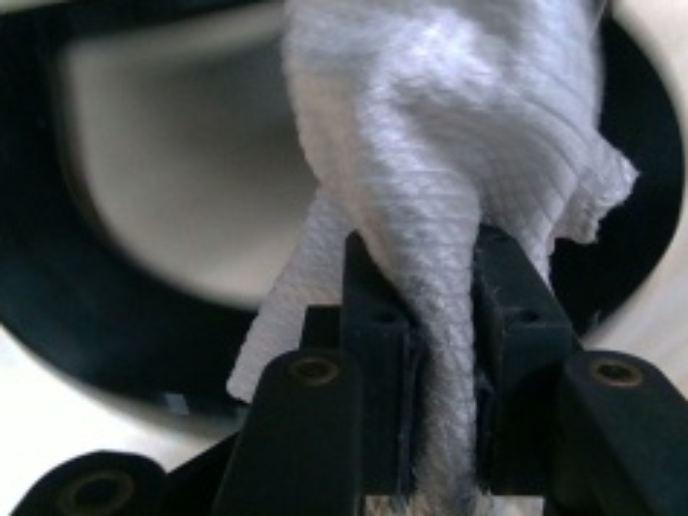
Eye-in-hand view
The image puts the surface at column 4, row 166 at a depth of 9.0 inches.
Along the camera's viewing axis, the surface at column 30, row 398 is 7.5 inches out.
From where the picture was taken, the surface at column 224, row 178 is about 9.4 inches away.
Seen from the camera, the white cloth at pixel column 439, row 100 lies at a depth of 3.5 inches.
